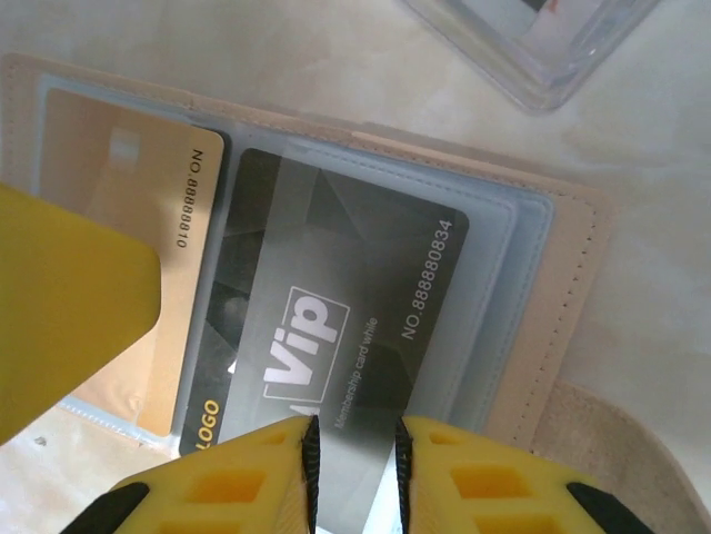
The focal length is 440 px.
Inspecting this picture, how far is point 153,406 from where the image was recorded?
0.401 feet

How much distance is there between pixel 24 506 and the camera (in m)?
0.158

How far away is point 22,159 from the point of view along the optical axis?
0.432 ft

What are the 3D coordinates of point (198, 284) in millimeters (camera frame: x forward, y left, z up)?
(112, 40, -3)

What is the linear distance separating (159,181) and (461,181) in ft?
0.245

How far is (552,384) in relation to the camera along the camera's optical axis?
3.83 inches

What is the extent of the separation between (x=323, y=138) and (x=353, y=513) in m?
0.094

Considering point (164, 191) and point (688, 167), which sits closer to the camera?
point (688, 167)

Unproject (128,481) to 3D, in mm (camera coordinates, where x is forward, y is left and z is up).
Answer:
(65, 34, -32)

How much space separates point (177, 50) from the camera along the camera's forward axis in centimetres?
11.3

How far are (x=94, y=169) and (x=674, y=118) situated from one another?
13.7cm

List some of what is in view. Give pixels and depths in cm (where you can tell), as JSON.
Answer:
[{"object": "gold card", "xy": [112, 167], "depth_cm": 11.4}, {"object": "table", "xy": [656, 223], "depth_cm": 8.9}, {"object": "clear box", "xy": [533, 46]}, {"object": "open card holder", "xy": [556, 323], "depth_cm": 9.7}, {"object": "dark card", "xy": [334, 302], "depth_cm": 10.2}]

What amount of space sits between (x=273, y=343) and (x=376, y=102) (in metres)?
0.062

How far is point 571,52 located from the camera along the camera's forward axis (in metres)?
0.084

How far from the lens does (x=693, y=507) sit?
0.095 m

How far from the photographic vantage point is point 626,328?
94 millimetres

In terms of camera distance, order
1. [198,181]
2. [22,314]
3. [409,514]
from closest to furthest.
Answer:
[22,314] → [409,514] → [198,181]

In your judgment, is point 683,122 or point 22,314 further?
point 683,122
